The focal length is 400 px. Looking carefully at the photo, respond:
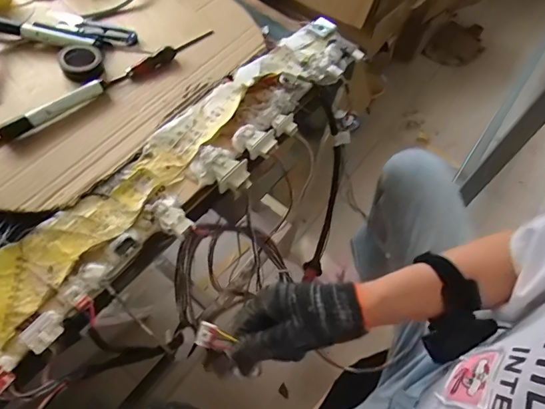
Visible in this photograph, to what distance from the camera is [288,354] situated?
365 mm

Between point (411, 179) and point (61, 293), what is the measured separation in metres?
0.585

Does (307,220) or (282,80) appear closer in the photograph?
(282,80)

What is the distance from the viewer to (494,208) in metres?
1.548

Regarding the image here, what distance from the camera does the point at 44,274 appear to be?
14.89 inches

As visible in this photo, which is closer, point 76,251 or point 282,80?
point 76,251

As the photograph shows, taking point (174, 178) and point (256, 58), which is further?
point (256, 58)

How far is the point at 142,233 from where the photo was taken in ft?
1.343

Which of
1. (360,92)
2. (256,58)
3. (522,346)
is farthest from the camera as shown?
(360,92)

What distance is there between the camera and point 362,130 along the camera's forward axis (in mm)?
1467

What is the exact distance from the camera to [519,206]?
1.548 meters

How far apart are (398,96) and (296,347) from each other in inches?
61.14

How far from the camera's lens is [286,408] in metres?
0.986

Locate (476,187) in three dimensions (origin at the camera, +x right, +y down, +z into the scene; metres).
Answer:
(0.516, -0.043, 1.002)

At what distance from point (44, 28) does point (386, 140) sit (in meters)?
1.213

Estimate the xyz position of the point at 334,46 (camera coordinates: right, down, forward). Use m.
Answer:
(0.089, -0.224, 0.564)

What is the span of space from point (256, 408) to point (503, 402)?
83.5cm

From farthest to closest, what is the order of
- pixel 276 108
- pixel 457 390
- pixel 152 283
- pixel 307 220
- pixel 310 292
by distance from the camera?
pixel 307 220 → pixel 152 283 → pixel 276 108 → pixel 310 292 → pixel 457 390

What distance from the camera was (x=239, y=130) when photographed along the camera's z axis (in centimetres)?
47.2

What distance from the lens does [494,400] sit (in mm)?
268

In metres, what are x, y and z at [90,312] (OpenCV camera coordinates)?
(-0.167, 0.099, 0.365)

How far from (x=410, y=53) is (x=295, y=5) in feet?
1.682

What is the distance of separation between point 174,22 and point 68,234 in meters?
0.354
